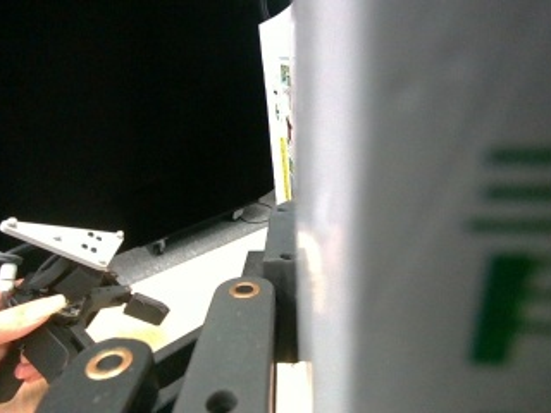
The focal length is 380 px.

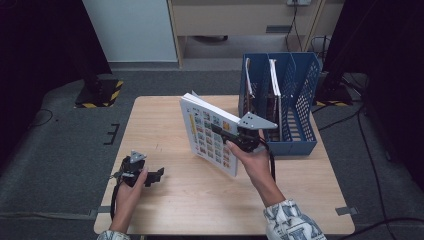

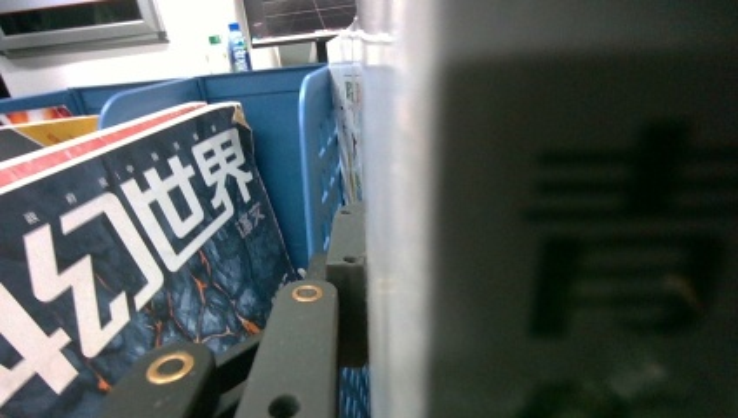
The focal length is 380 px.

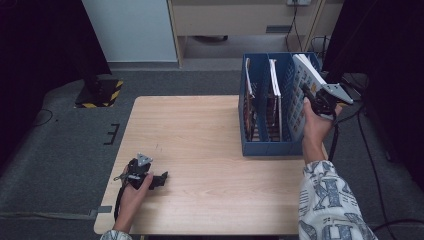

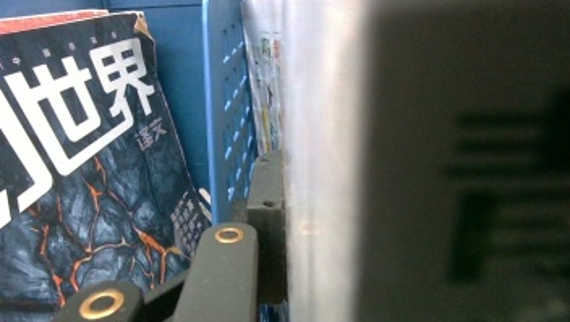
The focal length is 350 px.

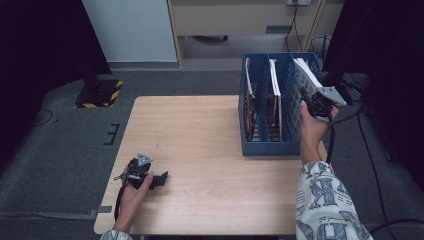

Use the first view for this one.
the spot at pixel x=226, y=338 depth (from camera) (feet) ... 0.2
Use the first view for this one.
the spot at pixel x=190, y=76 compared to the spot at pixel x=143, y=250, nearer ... spot at pixel x=190, y=76
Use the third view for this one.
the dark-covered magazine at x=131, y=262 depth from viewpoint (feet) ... 0.4
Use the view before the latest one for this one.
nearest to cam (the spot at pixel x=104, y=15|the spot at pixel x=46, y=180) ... spot at pixel x=46, y=180
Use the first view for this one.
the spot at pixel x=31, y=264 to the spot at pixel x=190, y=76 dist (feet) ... 3.8
